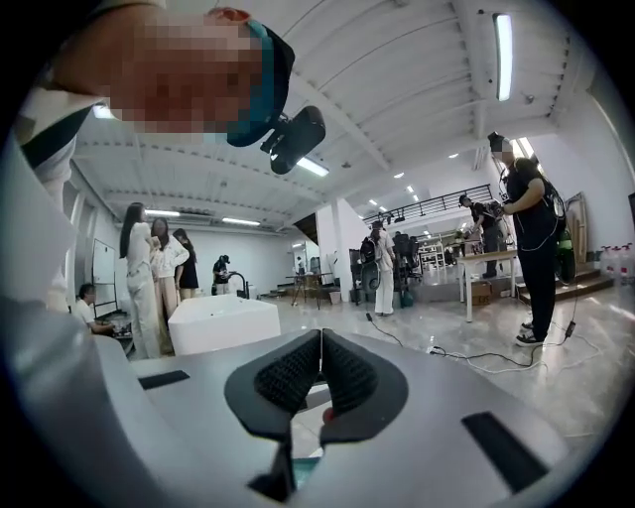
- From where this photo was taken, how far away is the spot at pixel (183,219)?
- approximately 11.8 ft
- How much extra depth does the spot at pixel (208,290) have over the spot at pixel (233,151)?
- approximately 7.6 ft
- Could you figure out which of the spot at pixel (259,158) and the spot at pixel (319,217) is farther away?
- the spot at pixel (319,217)
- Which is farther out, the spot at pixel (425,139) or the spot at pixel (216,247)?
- the spot at pixel (216,247)
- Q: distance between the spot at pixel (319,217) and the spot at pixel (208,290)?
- approximately 14.9 ft
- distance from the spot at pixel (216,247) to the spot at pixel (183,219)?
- approximately 4.9 ft
